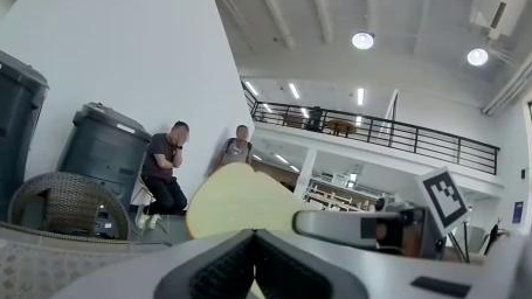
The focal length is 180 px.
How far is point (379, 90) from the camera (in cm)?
539.7
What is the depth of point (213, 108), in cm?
273.6
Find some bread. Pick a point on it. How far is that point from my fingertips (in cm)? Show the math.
Where the fingertips would meet: pixel (258, 225), depth ≈ 11.0 cm
Bread: pixel (229, 196), depth ≈ 17.4 cm
Ahead = object depth - fingertip depth = 17.4 - 11.0 = 6.4 cm
Right of the fingertips ≈ -2.5 cm
Down from the fingertips ≈ -0.1 cm
Total distance = sqrt(ahead^2 + right^2 + down^2) = sqrt(6.4^2 + (-2.5)^2 + (-0.1)^2) = 6.9 cm
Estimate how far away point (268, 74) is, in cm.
677.1
